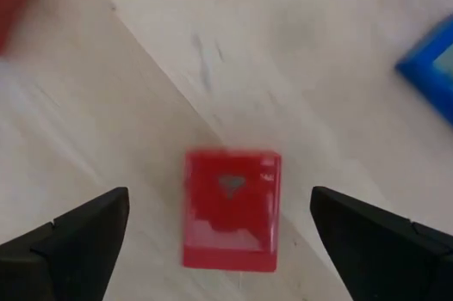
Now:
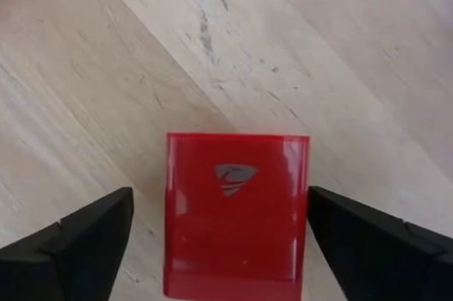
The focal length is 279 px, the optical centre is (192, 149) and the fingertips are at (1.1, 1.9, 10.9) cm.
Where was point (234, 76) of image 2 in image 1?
[224, 106]
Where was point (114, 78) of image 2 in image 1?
[132, 101]
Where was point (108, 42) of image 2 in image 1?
[131, 76]
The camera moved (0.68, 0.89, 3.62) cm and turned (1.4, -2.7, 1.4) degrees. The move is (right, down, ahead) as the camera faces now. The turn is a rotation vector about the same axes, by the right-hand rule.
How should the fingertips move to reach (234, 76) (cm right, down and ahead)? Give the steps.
Same point in image 1: (224, 106)
Lens distortion: small
With the camera's turn undone = (224, 106) rotated by (-1.4, 2.7, -1.4) degrees = (236, 112)
Shift in y = 112 - 76 = 36 px
Pixels from centre = 112 - 149 = -37 px
Depth = (focal length * move down - pixels from centre * move ahead) / shift = (279 * 0.89 - (-37) * 3.62) / 36 = (248.31 - (-133.94)) / 36 = 382.25 / 36 = 10.6 cm
Right of the camera = (x - centre x) * depth / focal length = (234 - 192) * 10.6 / 279 = 1.6 cm
Down from the camera = (y - centre y) * depth / focal length = (76 - 149) * 10.6 / 279 = -2.8 cm
From the fingertips = (right, down, depth) - fingertips = (1.6, -2.8, 10.6) - (1.1, 1.9, 10.9) = (0.5, -4.7, -0.3) cm
Is that point where the fingertips would close? no
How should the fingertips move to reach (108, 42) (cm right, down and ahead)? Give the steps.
Same point in image 1: (131, 76)
Lens distortion: small
With the camera's turn undone = (131, 76) rotated by (-1.4, 2.7, -1.4) degrees = (143, 85)
Shift in y = 85 - 42 = 43 px
Pixels from centre = 85 - 149 = -64 px
Depth = (focal length * move down - pixels from centre * move ahead) / shift = (279 * 0.89 - (-64) * 3.62) / 43 = (248.31 - (-231.68)) / 43 = 479.99 / 43 = 11.2 cm
Right of the camera = (x - centre x) * depth / focal length = (108 - 192) * 11.2 / 279 = -3.4 cm
Down from the camera = (y - centre y) * depth / focal length = (42 - 149) * 11.2 / 279 = -4.3 cm
From the fingertips = (right, down, depth) - fingertips = (-3.4, -4.3, 11.2) - (1.1, 1.9, 10.9) = (-4.5, -6.2, 0.3) cm
Is that point where the fingertips would close? no
